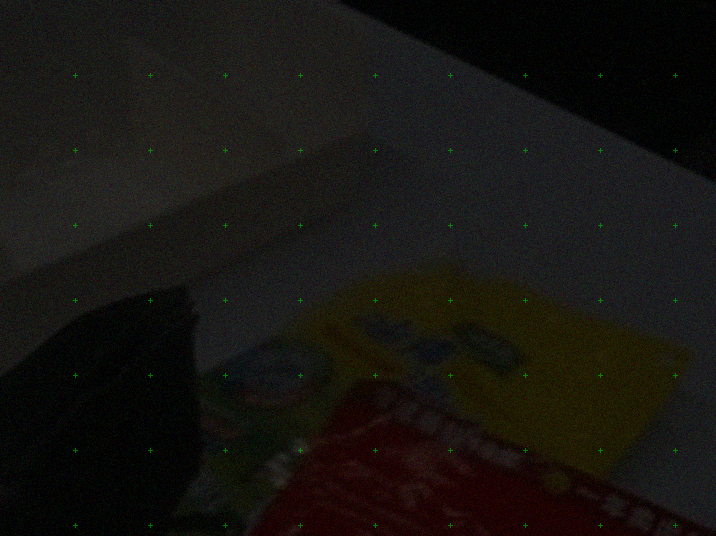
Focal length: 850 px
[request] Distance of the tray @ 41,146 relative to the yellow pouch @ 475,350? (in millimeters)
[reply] As the crow flies, the yellow pouch @ 475,350 to the tray @ 41,146 is 253mm.
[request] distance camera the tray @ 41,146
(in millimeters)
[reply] The depth at the tray @ 41,146 is 457mm.
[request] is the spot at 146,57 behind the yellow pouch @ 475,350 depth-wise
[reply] yes
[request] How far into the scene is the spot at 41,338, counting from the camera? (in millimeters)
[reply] The spot at 41,338 lies at roughly 345mm from the camera.
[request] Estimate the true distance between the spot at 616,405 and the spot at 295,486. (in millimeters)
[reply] The Euclidean distance from the spot at 616,405 to the spot at 295,486 measures 128mm.
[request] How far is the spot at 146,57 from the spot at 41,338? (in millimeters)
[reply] The distance from the spot at 146,57 to the spot at 41,338 is 170mm.
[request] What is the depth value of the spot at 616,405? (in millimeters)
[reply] From where the picture was taken, the spot at 616,405 is about 318mm away.
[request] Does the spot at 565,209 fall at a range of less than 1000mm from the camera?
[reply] yes
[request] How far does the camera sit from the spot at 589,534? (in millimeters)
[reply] The z-distance from the camera to the spot at 589,534 is 256mm.
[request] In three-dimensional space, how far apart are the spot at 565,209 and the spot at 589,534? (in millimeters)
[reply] Measured in 3D, the distance from the spot at 565,209 to the spot at 589,534 is 240mm.
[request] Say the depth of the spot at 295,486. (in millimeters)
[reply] The spot at 295,486 has a depth from the camera of 275mm.
